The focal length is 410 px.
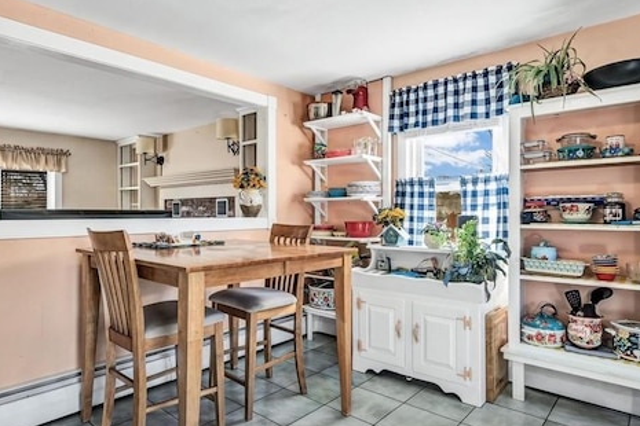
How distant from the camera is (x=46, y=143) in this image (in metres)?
5.60

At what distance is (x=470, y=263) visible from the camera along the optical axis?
2602 millimetres

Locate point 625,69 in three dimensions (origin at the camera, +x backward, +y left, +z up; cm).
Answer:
(-220, -154, 73)

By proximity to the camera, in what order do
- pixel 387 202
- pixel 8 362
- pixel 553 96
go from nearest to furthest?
1. pixel 8 362
2. pixel 553 96
3. pixel 387 202

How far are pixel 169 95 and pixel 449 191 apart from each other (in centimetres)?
277

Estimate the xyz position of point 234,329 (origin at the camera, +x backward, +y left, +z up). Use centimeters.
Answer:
(-265, 56, -76)

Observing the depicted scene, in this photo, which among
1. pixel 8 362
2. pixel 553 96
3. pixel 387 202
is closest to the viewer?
pixel 8 362

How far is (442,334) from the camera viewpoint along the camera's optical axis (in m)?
2.57

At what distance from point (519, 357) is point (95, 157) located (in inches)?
241

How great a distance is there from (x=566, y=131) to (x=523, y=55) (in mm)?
586

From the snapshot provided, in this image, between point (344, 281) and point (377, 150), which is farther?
point (377, 150)

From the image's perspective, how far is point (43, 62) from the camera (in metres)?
3.05

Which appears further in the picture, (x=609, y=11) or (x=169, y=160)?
(x=169, y=160)

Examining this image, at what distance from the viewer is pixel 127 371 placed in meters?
2.51

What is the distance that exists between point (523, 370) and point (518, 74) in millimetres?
1770

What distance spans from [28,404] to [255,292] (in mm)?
1323

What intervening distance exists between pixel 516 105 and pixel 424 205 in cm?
102

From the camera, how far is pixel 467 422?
2.25 meters

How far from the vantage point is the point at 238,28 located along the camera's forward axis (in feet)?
8.25

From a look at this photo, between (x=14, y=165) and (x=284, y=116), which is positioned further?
(x=14, y=165)

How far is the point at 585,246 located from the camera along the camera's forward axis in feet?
8.62

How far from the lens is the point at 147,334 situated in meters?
1.75

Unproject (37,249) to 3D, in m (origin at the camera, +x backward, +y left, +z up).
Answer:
(-2.17, 1.56, -0.20)
